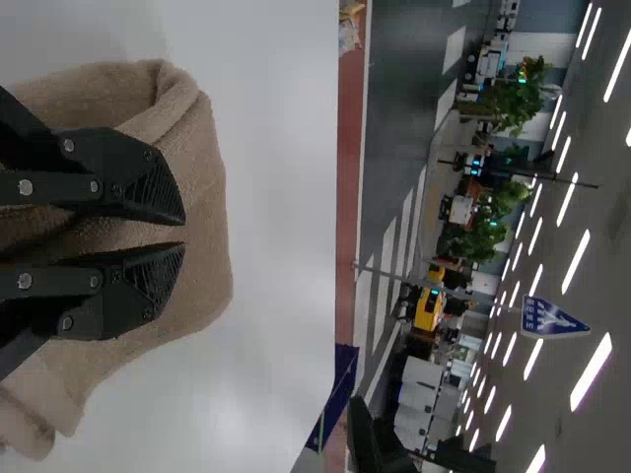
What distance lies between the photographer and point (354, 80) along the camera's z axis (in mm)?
2822

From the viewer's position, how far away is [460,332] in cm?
974.9

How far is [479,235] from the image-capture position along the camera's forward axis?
10634 millimetres

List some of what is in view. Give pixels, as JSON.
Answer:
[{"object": "towel", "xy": [202, 267]}]

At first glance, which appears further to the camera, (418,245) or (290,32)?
(418,245)

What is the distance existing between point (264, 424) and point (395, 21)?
142.32 inches

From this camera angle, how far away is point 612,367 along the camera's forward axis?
4096 millimetres

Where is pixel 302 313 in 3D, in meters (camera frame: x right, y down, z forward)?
(-0.021, 0.133, 0.636)

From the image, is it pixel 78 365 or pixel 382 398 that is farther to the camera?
pixel 382 398

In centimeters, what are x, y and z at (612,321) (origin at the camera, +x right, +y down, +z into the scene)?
(338.9, 101.5, 435.9)

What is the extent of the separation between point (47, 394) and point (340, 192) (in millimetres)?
2938

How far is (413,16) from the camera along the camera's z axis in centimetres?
386.4

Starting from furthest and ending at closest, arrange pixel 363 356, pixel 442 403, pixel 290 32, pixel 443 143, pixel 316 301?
pixel 442 403 → pixel 443 143 → pixel 363 356 → pixel 316 301 → pixel 290 32

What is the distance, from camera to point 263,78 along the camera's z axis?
0.391 meters

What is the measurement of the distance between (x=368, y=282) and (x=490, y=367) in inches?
242.52

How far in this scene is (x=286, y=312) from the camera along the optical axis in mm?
582

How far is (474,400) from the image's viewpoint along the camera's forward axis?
8.795 meters

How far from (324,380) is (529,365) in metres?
7.177
